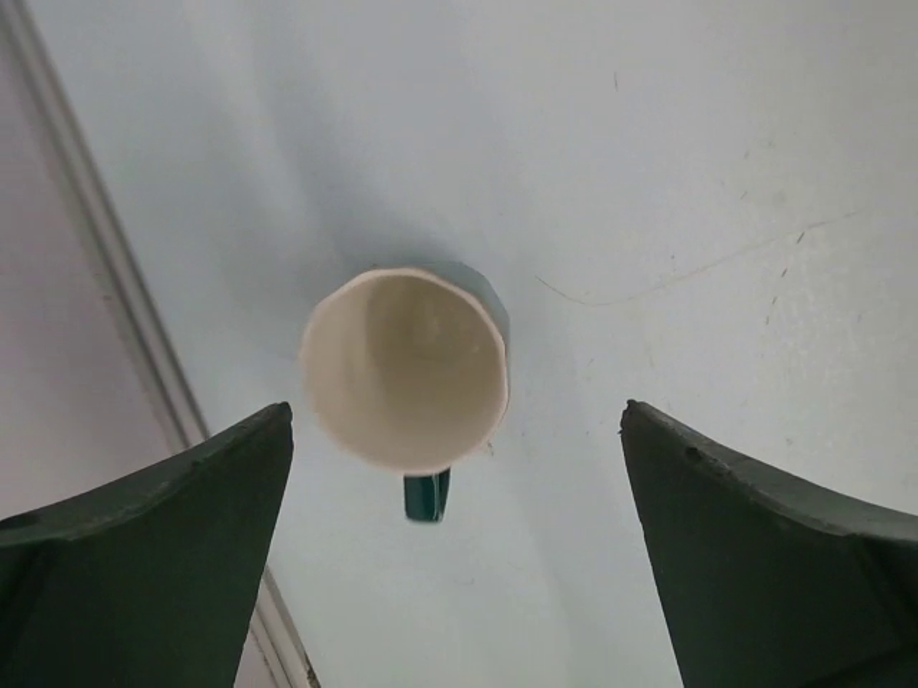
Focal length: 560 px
[request] How far are the fingers' ends from the cream mug at pixel [403, 351]?
[reply] The cream mug at pixel [403, 351] is 6.4 inches away.
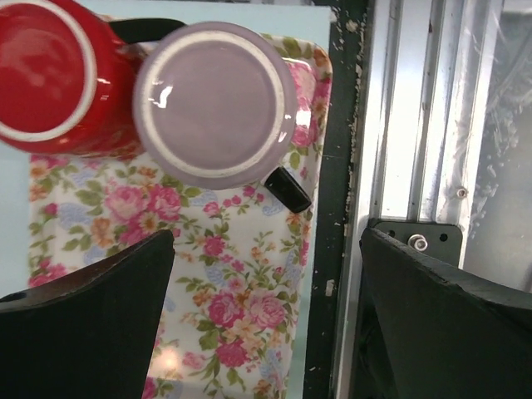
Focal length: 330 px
[request] How far are the fingers' ends from the floral tray at pixel [226, 334]?
[reply] The floral tray at pixel [226, 334] is 6.0 inches away.
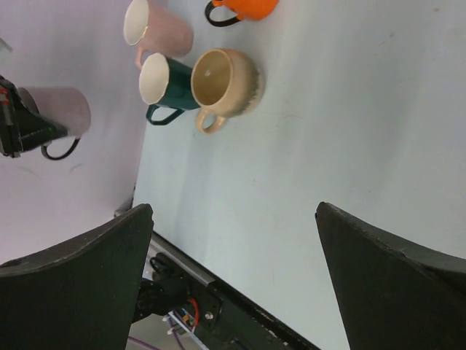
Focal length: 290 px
[request] How far are the fingers' ends from the orange mug at pixel [255, 10]?
[reply] The orange mug at pixel [255, 10] is 15.6 inches away.
